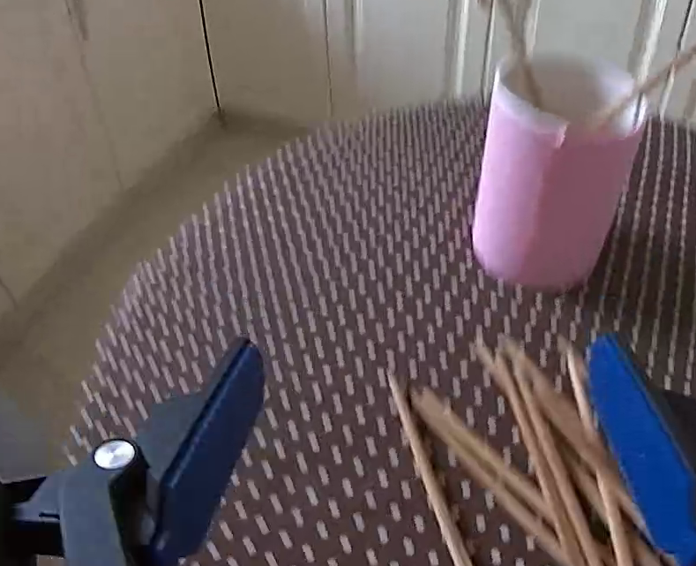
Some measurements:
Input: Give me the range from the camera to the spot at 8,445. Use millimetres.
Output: 839 mm.
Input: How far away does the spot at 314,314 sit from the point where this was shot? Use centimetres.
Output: 30.3 cm.
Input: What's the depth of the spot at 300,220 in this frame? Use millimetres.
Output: 353 mm.
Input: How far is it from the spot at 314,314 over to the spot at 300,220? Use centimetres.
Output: 7.7 cm.
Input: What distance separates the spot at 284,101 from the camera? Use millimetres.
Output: 1496 mm.
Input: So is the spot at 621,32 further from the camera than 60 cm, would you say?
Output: Yes.
